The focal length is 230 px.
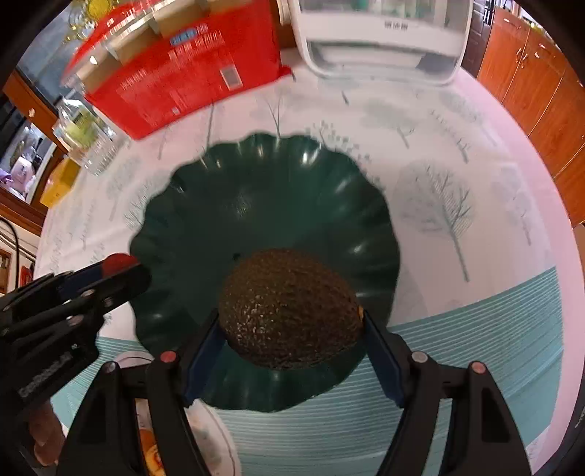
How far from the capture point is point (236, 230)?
0.19 meters

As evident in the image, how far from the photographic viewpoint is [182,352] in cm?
7.4

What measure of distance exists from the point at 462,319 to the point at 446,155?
0.17 metres

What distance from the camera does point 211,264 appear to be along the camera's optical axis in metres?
0.18

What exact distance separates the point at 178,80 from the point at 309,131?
8.00 inches

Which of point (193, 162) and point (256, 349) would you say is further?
point (193, 162)

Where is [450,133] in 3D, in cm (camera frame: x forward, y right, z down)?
(19.6, 19.4, -14.5)

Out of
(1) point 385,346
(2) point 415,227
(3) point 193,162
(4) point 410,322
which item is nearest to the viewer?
(1) point 385,346

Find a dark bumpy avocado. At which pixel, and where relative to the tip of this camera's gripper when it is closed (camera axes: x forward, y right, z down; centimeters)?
[289, 307], offset (-4.6, -0.3, -1.5)

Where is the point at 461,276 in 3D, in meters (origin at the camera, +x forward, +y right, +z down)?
(0.152, 0.145, 0.022)

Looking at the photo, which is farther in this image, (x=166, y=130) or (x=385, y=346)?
(x=166, y=130)

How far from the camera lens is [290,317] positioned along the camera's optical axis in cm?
8.3

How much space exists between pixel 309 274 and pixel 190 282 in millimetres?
136

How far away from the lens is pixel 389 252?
0.473ft

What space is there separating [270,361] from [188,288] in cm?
12.7

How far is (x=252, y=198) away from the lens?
0.20m

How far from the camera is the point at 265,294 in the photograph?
86mm

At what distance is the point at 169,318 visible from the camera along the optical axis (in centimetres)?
17.2
